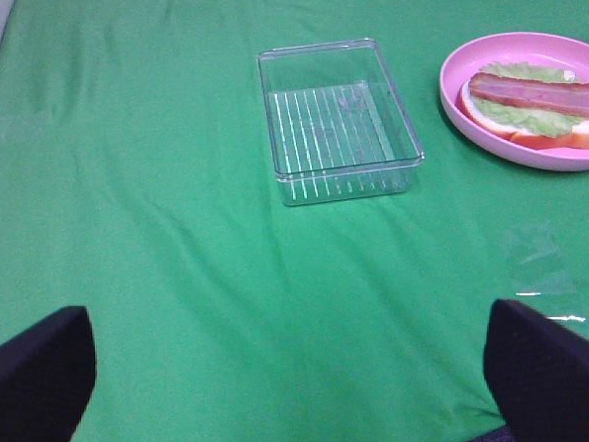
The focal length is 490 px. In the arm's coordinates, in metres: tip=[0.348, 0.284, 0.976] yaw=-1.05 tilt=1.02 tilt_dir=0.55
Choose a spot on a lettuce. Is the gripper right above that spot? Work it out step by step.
Lettuce: pixel (539, 121)
Going straight down, the gripper lands: below the image
Error right in the image: about 0.239 m
Error up in the image: about 0.309 m
Image right, in the arm's axes = (cos(yaw), sin(yaw)) = (cos(-1.05), sin(-1.05)) = (0.498, -0.867)
Image up, in the arm's axes = (-sin(yaw), cos(yaw)) = (0.867, 0.498)
Move = error right * image right + error up * image up = 0.239 * (0.498, -0.867) + 0.309 * (0.867, 0.498) = (0.387, -0.053) m
Goal = tip + move = (0.348, 0.284) + (0.387, -0.053) = (0.735, 0.231) m
Length of the move = sqrt(0.387^2 + (-0.053)^2) = 0.391 m
Lined up (within 0.02 m)? 0.391 >= 0.02, so no
